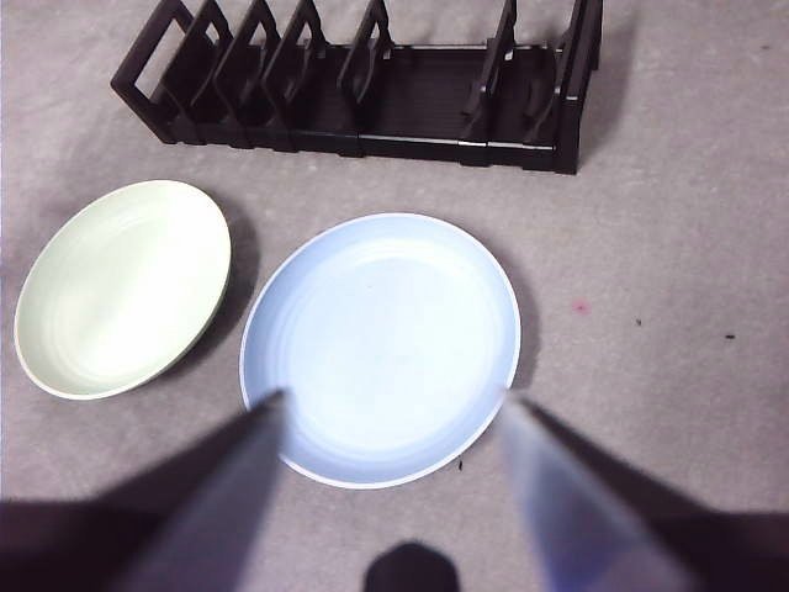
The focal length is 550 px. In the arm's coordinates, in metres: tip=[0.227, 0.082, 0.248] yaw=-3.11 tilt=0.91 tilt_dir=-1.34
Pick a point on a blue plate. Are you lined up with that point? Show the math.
Blue plate: pixel (384, 347)
Going straight down, the gripper lands at: (491, 526)
Gap right in the picture ≈ -0.070 m
Gap up in the picture ≈ 0.121 m
Picture right, in the arm's axes = (cos(yaw), sin(yaw)) = (cos(-3.11), sin(-3.11)) = (-1.000, -0.032)
Picture up, in the arm's axes = (-sin(yaw), cos(yaw)) = (0.032, -1.000)
Move = gap right · picture right + gap up · picture up = -0.070 · (-1.000, -0.032) + 0.121 · (0.032, -1.000) = (0.074, -0.119) m
New position = tip + move = (0.227, 0.082) + (0.074, -0.119) = (0.301, -0.037) m
Length of the move = √(0.074² + (-0.119)²) = 0.140 m
Lined up (within 0.02 m)? 0.140 ≥ 0.02, so no
